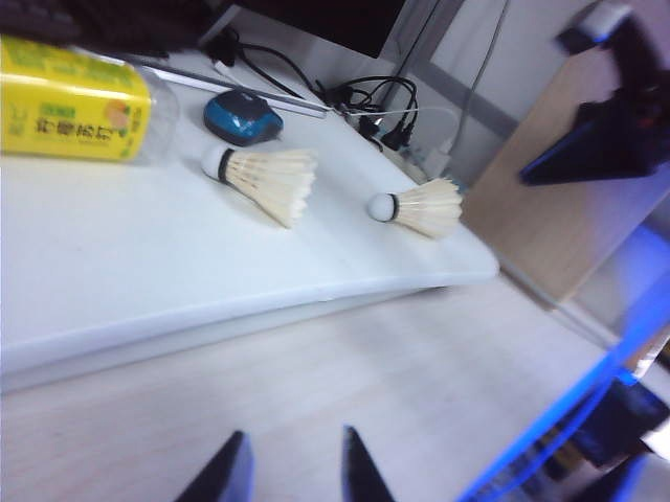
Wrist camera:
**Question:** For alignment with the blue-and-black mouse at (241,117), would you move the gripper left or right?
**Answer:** left

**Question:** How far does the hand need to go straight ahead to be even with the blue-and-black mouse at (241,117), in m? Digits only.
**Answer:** 0.369

